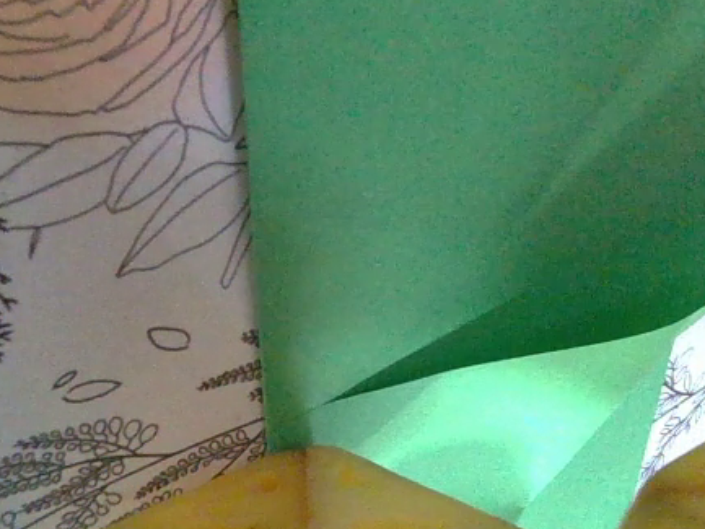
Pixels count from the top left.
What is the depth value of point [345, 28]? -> around 7.0 cm
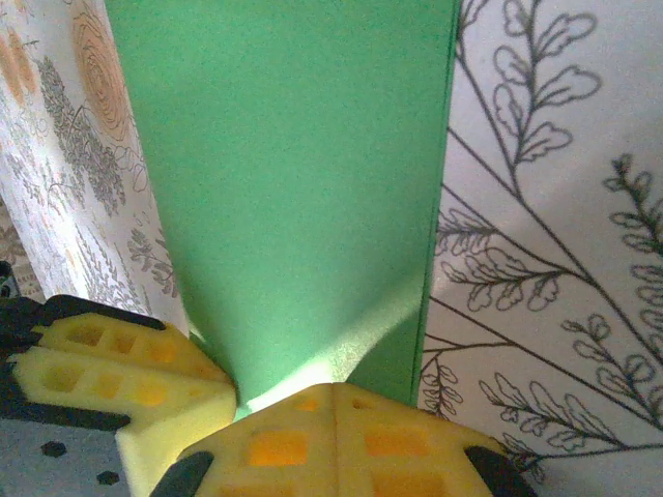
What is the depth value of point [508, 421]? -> around 6.1 cm
